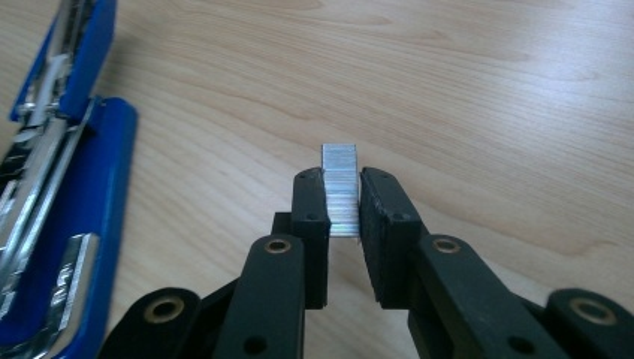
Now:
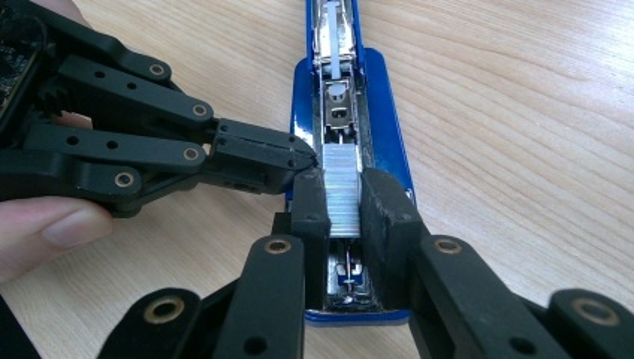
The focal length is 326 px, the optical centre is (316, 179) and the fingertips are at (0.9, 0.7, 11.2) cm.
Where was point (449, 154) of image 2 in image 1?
[169, 195]
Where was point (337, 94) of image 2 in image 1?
[17, 142]
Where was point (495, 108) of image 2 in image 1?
[224, 147]
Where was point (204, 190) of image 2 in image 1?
out of view
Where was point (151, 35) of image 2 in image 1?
out of view
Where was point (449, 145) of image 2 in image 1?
[173, 186]
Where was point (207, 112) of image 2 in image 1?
out of view
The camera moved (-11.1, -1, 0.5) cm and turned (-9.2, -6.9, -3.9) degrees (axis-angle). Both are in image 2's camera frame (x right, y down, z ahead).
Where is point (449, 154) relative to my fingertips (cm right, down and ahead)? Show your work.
In image 1: (169, 195)
Lens distortion: small
With the camera's turn undone = (169, 195) rotated by (9.2, 6.9, 3.9) degrees = (214, 135)
Parallax in x = 214 - 449 = -235 px
Pixels from centre = 214 - 316 = -102 px
Depth = (focal length · move right - pixels from centre · move ahead) / parallax = (326 · (-11.1) - (-102) · 0.5) / (-235) = (-3618.6 - (-51)) / (-235) = -3567.6 / (-235) = 15.2 cm
Right of the camera = (x - centre x) · depth / focal length = (449 - 316) · 15.2 / 326 = 6.2 cm
Down from the camera = (y - centre y) · depth / focal length = (154 - 179) · 15.2 / 326 = -1.2 cm
From the fingertips = (right, down, depth) - fingertips = (6.2, -1.2, 15.2) - (0.9, 0.7, 11.2) = (5.3, -1.9, 4.0) cm
Between the fingers? no
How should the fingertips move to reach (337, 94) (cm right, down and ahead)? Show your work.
In image 1: (17, 142)
Lens distortion: small
With the camera's turn undone = (17, 142) rotated by (9.2, 6.9, 3.9) degrees = (78, 76)
Parallax in x = 78 - 337 = -259 px
Pixels from centre = 78 - 316 = -238 px
Depth = (focal length · move right - pixels from centre · move ahead) / parallax = (326 · (-11.1) - (-238) · 0.5) / (-259) = (-3618.6 - (-119)) / (-259) = -3499.6 / (-259) = 13.5 cm
Right of the camera = (x - centre x) · depth / focal length = (337 - 316) · 13.5 / 326 = 0.9 cm
Down from the camera = (y - centre y) · depth / focal length = (94 - 179) · 13.5 / 326 = -3.5 cm
From the fingertips = (right, down, depth) - fingertips = (0.9, -3.5, 13.5) - (0.9, 0.7, 11.2) = (0.0, -4.2, 2.3) cm
Between the fingers? no
